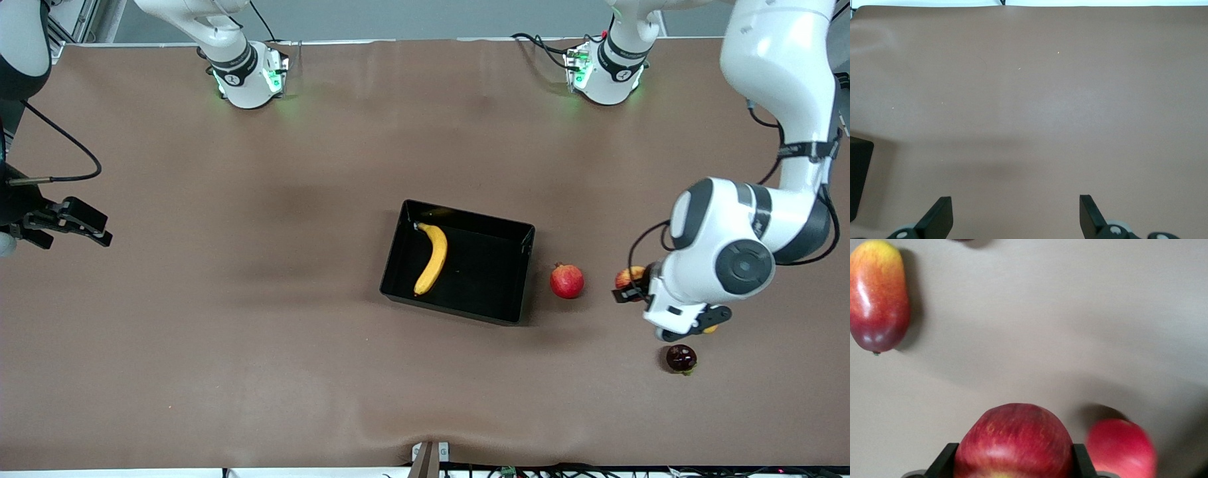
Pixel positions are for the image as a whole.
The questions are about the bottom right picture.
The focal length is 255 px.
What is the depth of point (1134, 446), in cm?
25.3
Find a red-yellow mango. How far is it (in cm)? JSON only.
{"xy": [875, 294], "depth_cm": 25.7}
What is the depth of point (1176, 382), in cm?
28.8
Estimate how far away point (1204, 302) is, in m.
0.261
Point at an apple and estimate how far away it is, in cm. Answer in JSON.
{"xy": [1014, 458], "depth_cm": 12.5}
